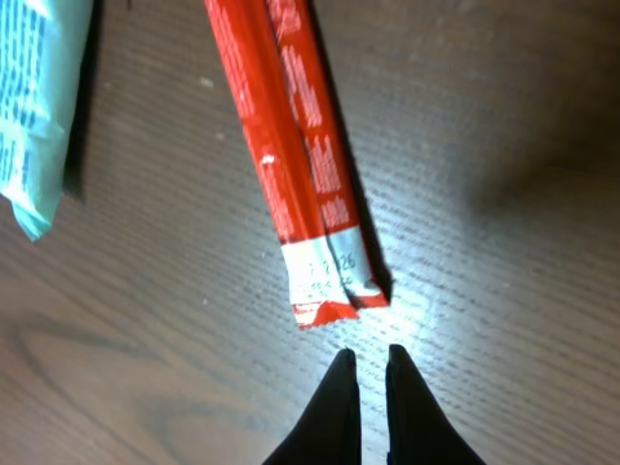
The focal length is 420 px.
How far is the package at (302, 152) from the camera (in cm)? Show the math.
Actual size ≈ 2.7 cm
Opposite edges: (256, 166), (342, 141)
Apparent size = √((342 − 256)² + (166 − 141)²) = 90 px
Distance from the camera = focal length × actual size ÷ apparent size = 420 × 2.7 ÷ 90 = 12.6 cm
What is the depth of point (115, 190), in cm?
16.8
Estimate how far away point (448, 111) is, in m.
0.12
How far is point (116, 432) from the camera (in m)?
0.22
